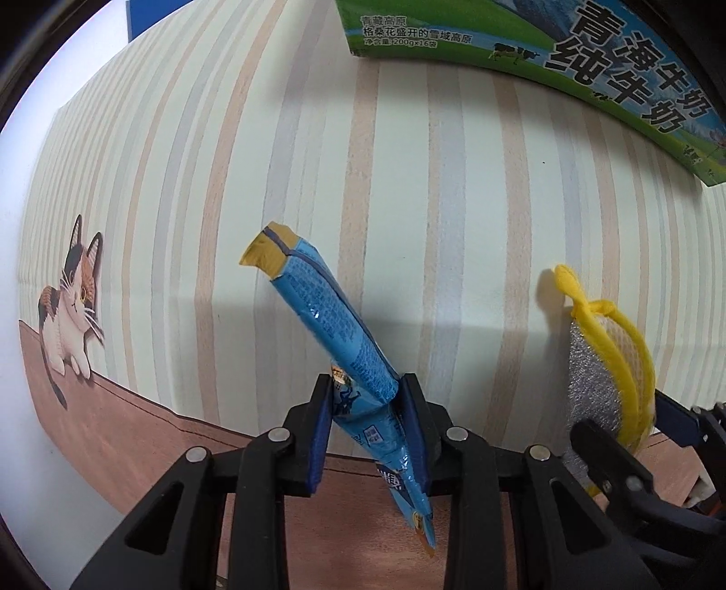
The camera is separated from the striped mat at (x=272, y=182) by 14.1 cm.
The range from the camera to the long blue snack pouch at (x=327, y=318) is 8.7 cm.
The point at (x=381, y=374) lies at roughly 10.5 cm from the camera.
